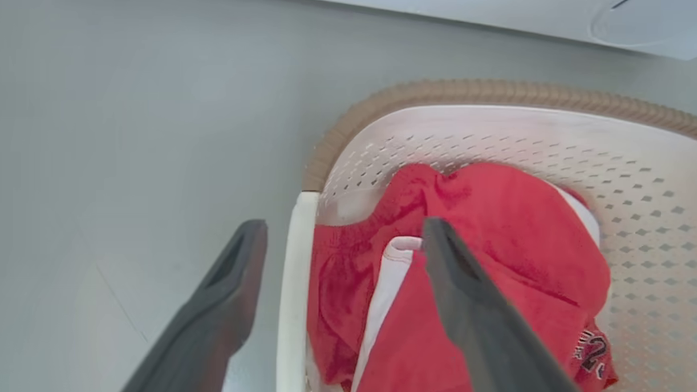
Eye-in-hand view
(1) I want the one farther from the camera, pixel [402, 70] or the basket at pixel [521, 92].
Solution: pixel [402, 70]
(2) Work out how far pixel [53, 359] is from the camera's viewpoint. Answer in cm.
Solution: 26.5
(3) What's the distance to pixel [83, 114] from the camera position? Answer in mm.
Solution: 281
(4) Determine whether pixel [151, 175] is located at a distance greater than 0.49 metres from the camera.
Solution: no
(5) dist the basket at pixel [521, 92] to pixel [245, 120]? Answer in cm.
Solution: 20.1
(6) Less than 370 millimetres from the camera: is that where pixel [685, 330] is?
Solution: yes
